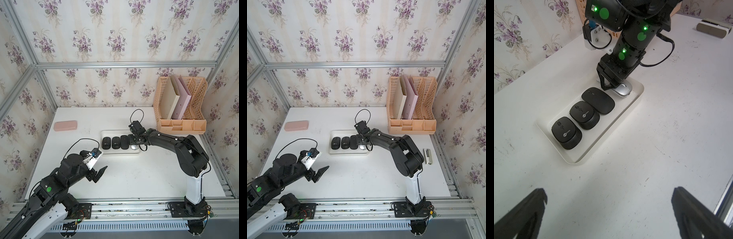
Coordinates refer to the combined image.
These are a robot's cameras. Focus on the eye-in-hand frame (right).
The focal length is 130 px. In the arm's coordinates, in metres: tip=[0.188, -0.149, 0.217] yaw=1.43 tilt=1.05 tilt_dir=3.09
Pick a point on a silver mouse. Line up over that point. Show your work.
Silver mouse: pixel (624, 90)
Where the gripper would land: (625, 205)
Offset right in the image ≈ 0.017 m
Offset up in the image ≈ 0.247 m
Image right, in the arm's axes = (cos(yaw), sin(yaw)) = (cos(1.43), sin(1.43)) = (0.140, 0.990)
Image up, in the arm's axes = (-sin(yaw), cos(yaw)) = (-0.990, 0.140)
Move = offset right * image right + offset up * image up = 0.017 * (0.140, 0.990) + 0.247 * (-0.990, 0.140) = (-0.242, 0.051) m
Target = tip + move = (0.188, -0.149) + (-0.242, 0.051) = (-0.054, -0.098) m
Length of the move = sqrt((-0.242)^2 + 0.051^2) = 0.247 m
Lined up before the move (within 0.02 m)? 0.247 >= 0.02, so no
